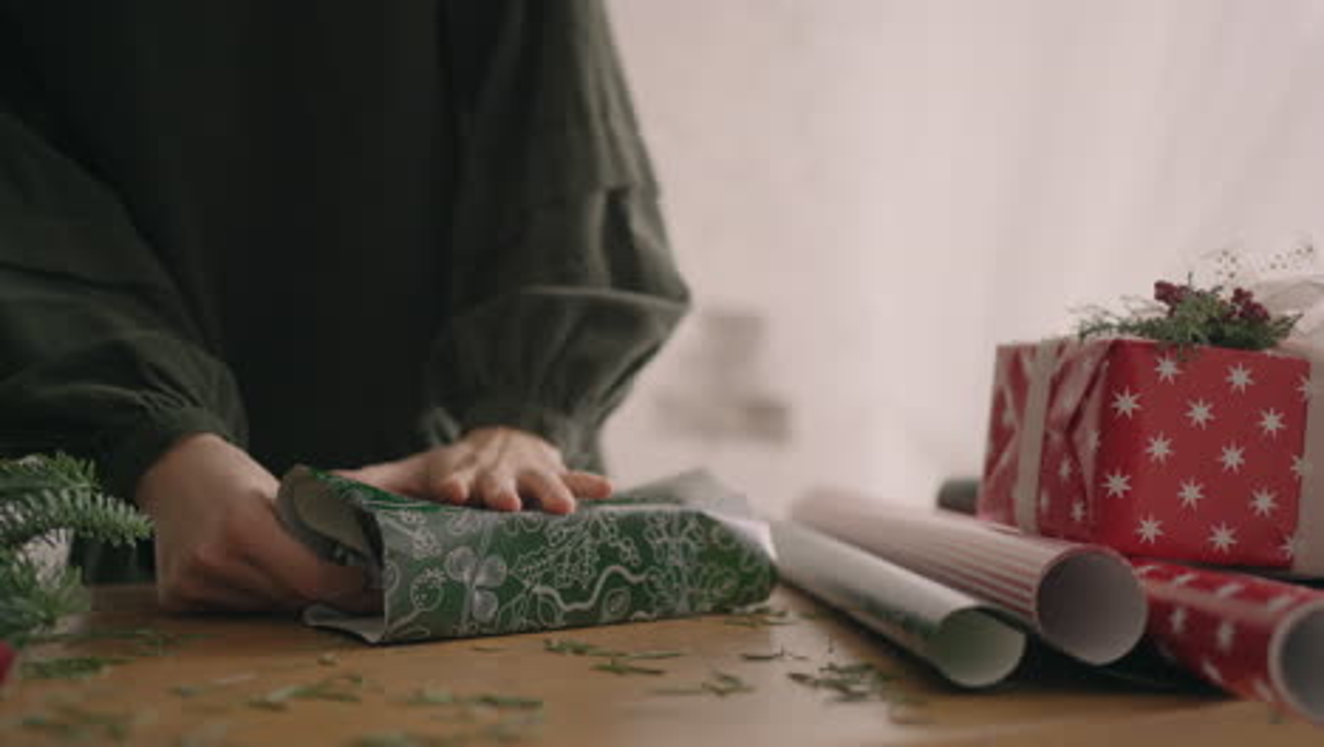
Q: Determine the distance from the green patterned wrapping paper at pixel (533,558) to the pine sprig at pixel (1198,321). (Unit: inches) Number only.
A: 15.5
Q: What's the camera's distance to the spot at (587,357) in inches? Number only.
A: 40.7
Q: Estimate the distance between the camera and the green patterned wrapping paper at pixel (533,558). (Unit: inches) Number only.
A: 31.1
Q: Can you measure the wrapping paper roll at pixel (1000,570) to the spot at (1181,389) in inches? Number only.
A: 5.7
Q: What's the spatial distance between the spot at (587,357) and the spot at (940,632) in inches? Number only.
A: 15.9
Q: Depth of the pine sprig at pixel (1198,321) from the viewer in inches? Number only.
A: 31.9
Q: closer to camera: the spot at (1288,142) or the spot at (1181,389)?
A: spot at (1181,389)
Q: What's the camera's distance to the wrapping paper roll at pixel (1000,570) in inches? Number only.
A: 30.0
